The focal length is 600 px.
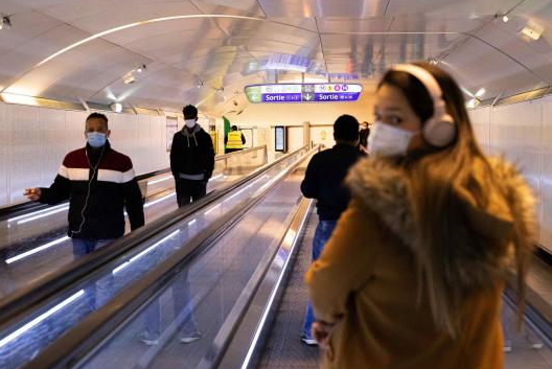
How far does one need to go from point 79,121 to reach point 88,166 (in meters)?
7.45

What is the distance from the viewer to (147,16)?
9132 millimetres

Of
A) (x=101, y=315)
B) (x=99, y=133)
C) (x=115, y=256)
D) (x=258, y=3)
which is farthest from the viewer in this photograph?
(x=258, y=3)

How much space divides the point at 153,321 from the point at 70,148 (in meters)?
8.57

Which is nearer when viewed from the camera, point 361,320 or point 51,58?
point 361,320

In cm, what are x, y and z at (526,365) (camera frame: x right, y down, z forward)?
(116, 84, 281)

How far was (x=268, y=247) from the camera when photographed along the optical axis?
6.61 meters

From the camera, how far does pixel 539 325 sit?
2225 mm

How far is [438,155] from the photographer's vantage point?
136 centimetres

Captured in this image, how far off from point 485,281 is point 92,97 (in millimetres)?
11923

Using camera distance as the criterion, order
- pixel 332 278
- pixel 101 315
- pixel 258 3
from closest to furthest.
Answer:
pixel 332 278, pixel 101 315, pixel 258 3

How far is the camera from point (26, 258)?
6.88 metres

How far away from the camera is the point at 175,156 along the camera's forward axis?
6.73 m

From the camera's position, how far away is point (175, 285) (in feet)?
10.5

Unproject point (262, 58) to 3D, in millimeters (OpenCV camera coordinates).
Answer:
(-328, -3172, 15127)

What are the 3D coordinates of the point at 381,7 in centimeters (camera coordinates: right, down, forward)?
(135, -227, 777)

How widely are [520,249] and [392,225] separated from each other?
1.11 feet

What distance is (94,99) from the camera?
12.5 meters

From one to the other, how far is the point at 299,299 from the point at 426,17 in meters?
4.66

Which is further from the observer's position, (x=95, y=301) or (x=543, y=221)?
(x=543, y=221)

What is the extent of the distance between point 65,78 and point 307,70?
8199 mm

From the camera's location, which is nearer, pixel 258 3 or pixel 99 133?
pixel 99 133

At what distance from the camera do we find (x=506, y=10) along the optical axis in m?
7.64
